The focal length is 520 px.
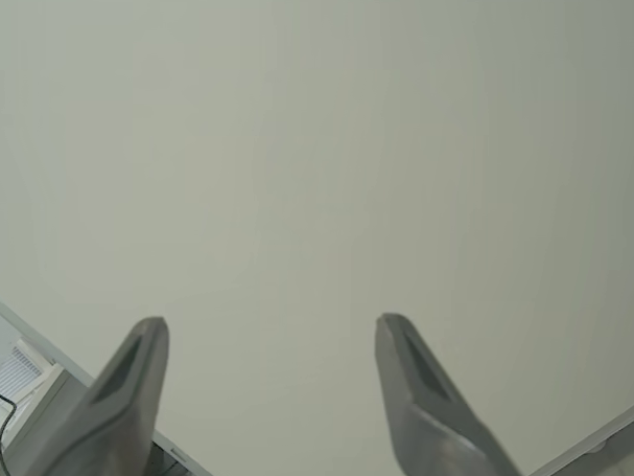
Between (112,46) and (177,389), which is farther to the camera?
(177,389)

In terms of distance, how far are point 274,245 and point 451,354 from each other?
0.992 ft

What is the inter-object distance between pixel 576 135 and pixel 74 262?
730 mm

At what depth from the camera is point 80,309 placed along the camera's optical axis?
81.5 cm

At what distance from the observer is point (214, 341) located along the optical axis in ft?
2.624

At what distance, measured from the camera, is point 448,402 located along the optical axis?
0.085 metres

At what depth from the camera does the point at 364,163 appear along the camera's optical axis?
0.704m

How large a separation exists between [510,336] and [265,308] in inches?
13.83

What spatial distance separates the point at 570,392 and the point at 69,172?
801 mm

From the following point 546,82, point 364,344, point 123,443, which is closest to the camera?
point 123,443

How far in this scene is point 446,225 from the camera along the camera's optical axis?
2.335 feet

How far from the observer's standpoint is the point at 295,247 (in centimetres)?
74.3

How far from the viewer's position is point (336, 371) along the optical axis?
0.787 metres

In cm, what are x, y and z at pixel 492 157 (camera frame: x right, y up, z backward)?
(21.9, 9.9, -68.4)

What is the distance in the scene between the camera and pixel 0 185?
2.535 feet

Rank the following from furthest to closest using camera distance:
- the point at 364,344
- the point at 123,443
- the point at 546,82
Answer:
the point at 364,344 → the point at 546,82 → the point at 123,443

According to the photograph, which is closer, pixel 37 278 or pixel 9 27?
pixel 9 27

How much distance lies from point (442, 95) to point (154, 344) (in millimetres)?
639

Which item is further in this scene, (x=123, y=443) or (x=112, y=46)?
(x=112, y=46)

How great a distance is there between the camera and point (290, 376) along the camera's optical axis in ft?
2.622

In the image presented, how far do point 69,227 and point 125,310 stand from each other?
157 mm

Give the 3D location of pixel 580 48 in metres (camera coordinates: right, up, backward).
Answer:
(0.302, 0.217, -0.644)

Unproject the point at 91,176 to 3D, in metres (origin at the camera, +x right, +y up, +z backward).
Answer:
(-0.338, 0.093, -0.751)
